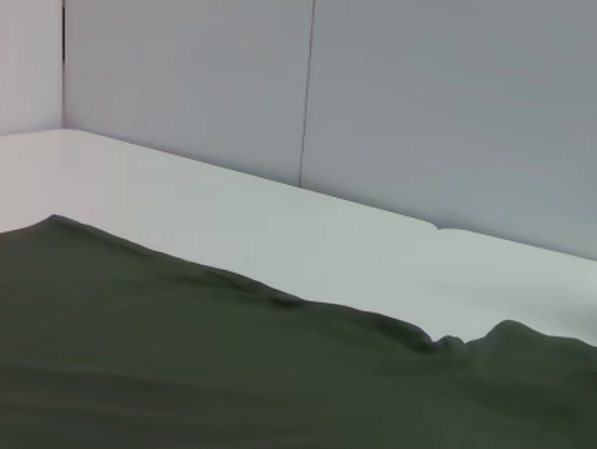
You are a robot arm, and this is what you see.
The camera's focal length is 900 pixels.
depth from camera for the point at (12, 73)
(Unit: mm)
Around 1146mm.

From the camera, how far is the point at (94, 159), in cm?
Depth: 109.0cm.

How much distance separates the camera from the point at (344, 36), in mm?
987mm or so.

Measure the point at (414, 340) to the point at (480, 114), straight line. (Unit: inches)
My estimate is 14.2in.

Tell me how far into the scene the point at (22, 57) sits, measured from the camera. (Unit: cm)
It's about 115.2cm away.

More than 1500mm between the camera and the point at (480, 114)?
nope

